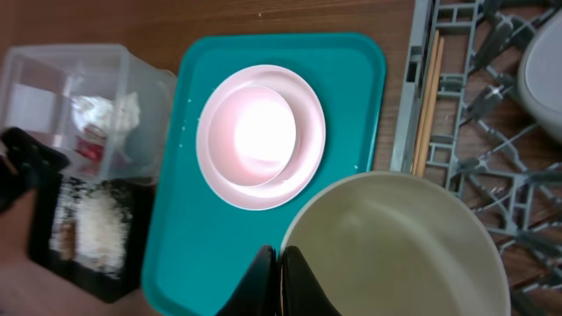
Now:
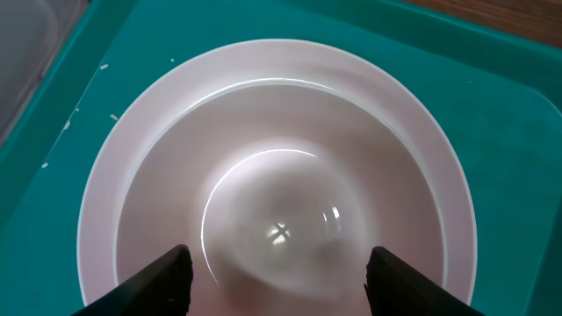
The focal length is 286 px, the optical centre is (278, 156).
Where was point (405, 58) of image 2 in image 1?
[301, 56]
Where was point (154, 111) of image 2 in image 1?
[211, 111]
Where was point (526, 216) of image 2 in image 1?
[357, 107]
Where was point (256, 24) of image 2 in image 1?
[241, 62]
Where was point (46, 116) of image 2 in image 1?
[176, 127]
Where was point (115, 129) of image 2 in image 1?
[200, 122]
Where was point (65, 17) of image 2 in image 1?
[171, 86]
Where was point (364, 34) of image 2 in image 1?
[283, 51]
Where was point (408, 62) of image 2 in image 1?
[302, 57]
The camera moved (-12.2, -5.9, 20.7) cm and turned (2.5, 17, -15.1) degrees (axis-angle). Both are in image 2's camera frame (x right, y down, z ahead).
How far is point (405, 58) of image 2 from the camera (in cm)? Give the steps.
In image 1: (301, 56)
Lens distortion: small
Without the rotation = (301, 56) rotated by (-2.5, -17, 15.1) degrees = (240, 67)
Parallax in x = 240 - 405 = -165 px
Pixels from centre = 240 - 278 = -38 px
Depth = (focal length * move right - pixels from centre * move ahead) / parallax = (286 * (-12.2) - (-38) * 20.7) / (-165) = (-3489.2 - (-786.6)) / (-165) = -2702.6 / (-165) = 16.4 cm
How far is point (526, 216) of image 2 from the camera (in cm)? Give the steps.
In image 1: (357, 107)
Lens distortion: small
Without the rotation = (357, 107) rotated by (-2.5, -17, 15.1) degrees = (279, 132)
Parallax in x = 279 - 526 = -247 px
Pixels from centre = 279 - 278 = 1 px
Depth = (focal length * move right - pixels from centre * move ahead) / parallax = (286 * (-12.2) - 1 * 20.7) / (-247) = (-3489.2 - 20.7) / (-247) = -3509.9 / (-247) = 14.2 cm
